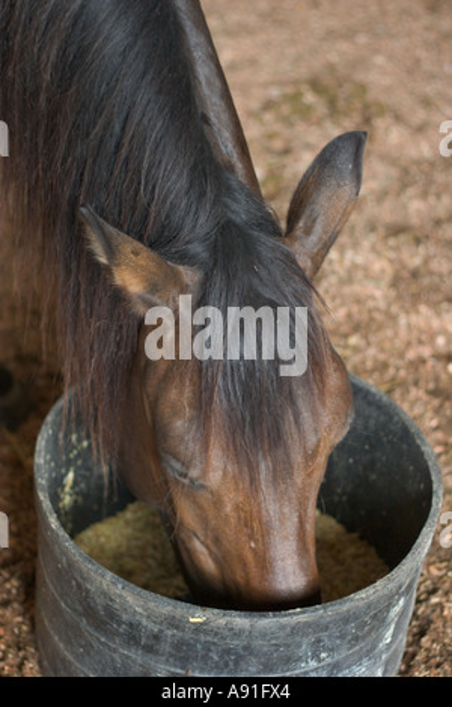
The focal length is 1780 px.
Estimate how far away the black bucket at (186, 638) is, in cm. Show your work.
Edge pixels: (37, 524), (438, 524)
Real span ≈ 39.4 cm
Span in pixels = 438 - 37 = 401 px
Depth = focal length · real span / span in pixels = 1780 · 39.4 / 401 = 174.9 cm
